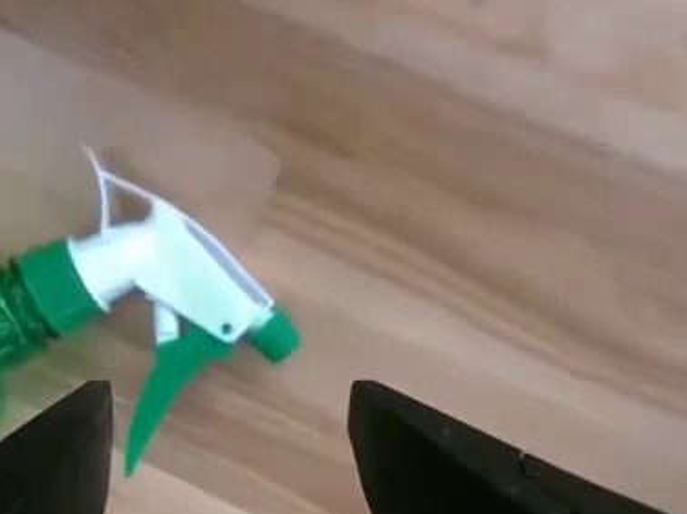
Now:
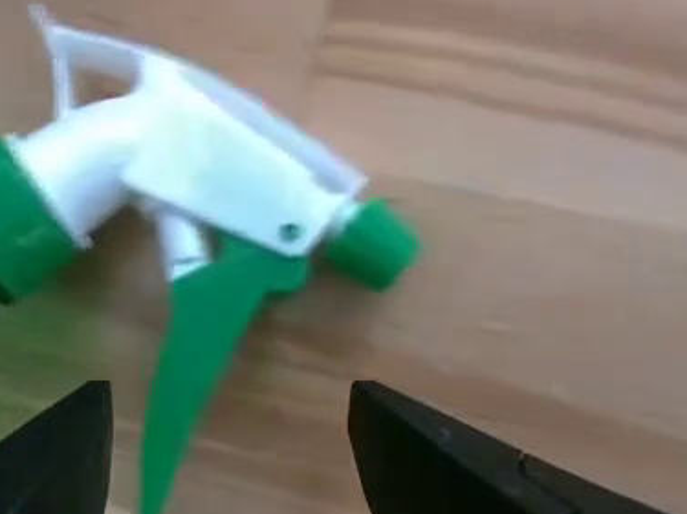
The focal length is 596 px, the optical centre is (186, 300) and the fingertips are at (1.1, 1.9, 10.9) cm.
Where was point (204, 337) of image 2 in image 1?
[172, 378]
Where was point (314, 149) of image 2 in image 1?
[248, 278]
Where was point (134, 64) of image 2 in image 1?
[149, 203]
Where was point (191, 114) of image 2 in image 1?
[179, 244]
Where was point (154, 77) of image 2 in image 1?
[160, 216]
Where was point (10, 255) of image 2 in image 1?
[61, 317]
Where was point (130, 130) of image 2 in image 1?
[143, 249]
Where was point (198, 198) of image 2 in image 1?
[178, 299]
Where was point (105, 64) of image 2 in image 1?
[130, 196]
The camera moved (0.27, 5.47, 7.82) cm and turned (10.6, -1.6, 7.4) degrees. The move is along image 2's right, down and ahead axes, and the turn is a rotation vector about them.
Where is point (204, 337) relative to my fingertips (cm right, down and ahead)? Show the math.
Match in image 1: (172, 378)
Lens distortion: small
Without the rotation = (172, 378) rotated by (-10.6, 1.6, -7.4) degrees = (206, 494)
Disparity in y = 494 - 337 = 157 px
Pixels from centre = 494 - 300 = 194 px
Depth = (focal length · move down - pixels from centre · move ahead) / disparity = (596 · 5.47 - 194 · 7.82) / 157 = (3260.12 - 1517.08) / 157 = 1743.04 / 157 = 11.1 cm
Right of the camera = (x - centre x) · depth / focal length = (204 - 186) · 11.1 / 596 = 0.3 cm
Down from the camera = (y - centre y) · depth / focal length = (337 - 300) · 11.1 / 596 = 0.7 cm
Offset = (right, down, depth) - fingertips = (0.3, 0.7, 11.1) - (1.1, 1.9, 10.9) = (-0.8, -1.2, 0.2) cm
Between the fingers? maybe
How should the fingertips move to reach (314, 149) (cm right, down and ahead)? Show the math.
Match in image 1: (248, 278)
Lens distortion: small
Without the rotation = (248, 278) rotated by (-10.6, 1.6, -7.4) degrees = (269, 380)
Disparity in y = 380 - 149 = 231 px
Pixels from centre = 380 - 300 = 80 px
Depth = (focal length · move down - pixels from centre · move ahead) / disparity = (596 · 5.47 - 80 · 7.82) / 231 = (3260.12 - 625.6) / 231 = 2634.52 / 231 = 11.4 cm
Right of the camera = (x - centre x) · depth / focal length = (314 - 186) · 11.4 / 596 = 2.4 cm
Down from the camera = (y - centre y) · depth / focal length = (149 - 300) · 11.4 / 596 = -2.9 cm
Offset = (right, down, depth) - fingertips = (2.4, -2.9, 11.4) - (1.1, 1.9, 10.9) = (1.3, -4.8, 0.5) cm
Between the fingers? no
